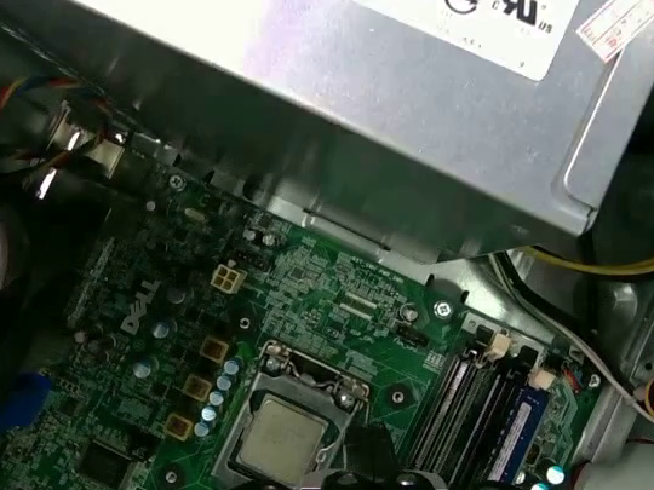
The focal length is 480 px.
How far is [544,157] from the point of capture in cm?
7.3

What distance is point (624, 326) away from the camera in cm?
21.8

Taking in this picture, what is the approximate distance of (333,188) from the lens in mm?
137

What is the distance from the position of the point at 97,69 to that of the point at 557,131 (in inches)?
4.49

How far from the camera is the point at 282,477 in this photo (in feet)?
0.671

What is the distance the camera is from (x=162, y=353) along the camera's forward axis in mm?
216

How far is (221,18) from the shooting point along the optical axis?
0.077 m

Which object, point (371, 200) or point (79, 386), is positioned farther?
point (79, 386)

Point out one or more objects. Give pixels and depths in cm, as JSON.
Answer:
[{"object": "power-supply box", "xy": [437, 94], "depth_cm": 7.5}, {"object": "cpu", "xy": [281, 436], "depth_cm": 20.5}, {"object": "green circuit board", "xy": [122, 359], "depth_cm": 21.7}]

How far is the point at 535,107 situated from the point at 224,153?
4.58 inches

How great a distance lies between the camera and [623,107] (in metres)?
0.073

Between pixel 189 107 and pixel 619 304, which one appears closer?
pixel 189 107

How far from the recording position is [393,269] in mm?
220

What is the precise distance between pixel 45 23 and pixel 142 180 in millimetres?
120

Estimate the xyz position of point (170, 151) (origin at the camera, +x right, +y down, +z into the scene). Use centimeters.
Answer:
(-7.5, -4.4, 23.1)

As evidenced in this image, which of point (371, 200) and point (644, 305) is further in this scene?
point (644, 305)

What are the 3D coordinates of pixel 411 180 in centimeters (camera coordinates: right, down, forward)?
(1.5, -1.2, 8.7)

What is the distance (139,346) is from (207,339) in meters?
0.035
